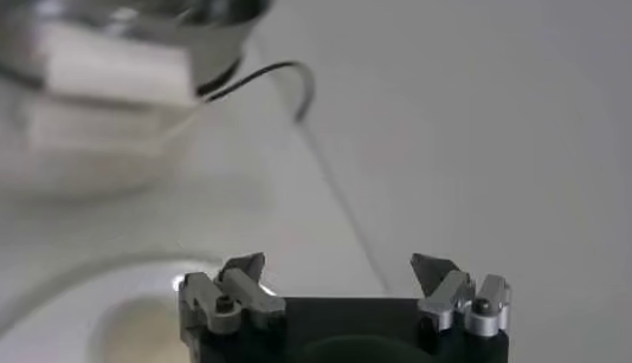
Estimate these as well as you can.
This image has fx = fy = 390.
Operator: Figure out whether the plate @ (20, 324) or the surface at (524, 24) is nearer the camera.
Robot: The nearer one is the plate @ (20, 324).
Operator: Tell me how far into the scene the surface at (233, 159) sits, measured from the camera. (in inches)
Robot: It's 17 in away.
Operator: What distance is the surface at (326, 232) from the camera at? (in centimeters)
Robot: Approximately 45 cm.
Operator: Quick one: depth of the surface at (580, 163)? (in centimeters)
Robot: The surface at (580, 163) sits about 35 cm away.
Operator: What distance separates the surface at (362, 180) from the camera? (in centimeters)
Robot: 52 cm, roughly.
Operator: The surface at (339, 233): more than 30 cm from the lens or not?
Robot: Yep
